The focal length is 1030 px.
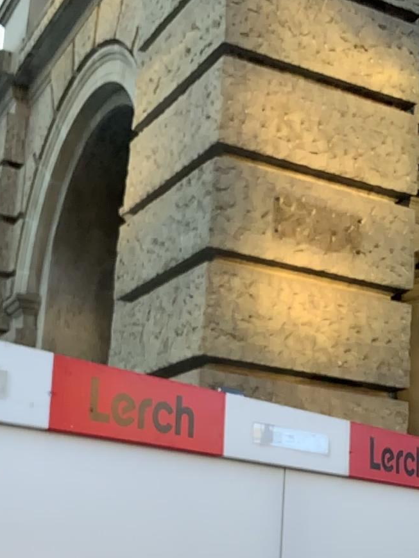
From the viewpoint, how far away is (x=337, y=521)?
103 inches

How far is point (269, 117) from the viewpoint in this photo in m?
5.04

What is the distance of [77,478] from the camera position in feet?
6.59

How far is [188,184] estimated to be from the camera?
198 inches

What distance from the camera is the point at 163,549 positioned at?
2.15 metres

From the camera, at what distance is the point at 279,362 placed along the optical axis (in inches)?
187

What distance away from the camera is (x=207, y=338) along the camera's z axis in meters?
4.69

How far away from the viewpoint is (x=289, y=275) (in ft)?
16.0

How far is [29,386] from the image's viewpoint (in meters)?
1.95
